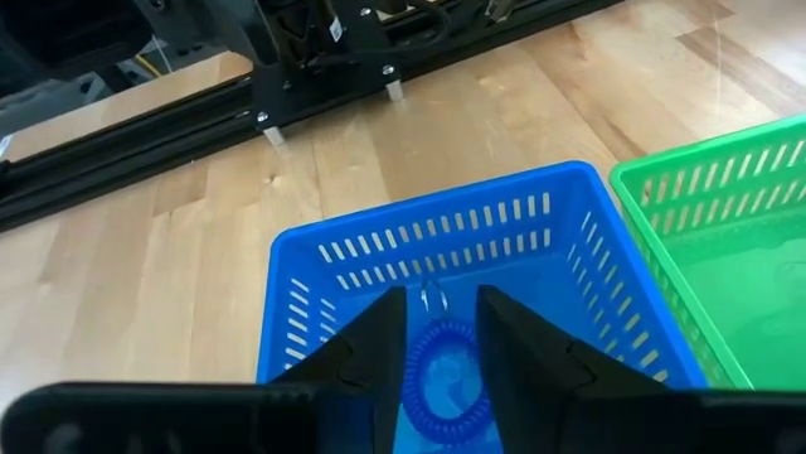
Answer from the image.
Wrist image vertical direction from the tool axis for the blue coil: Down
measured fingertip distance to the blue basket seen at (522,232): 4in
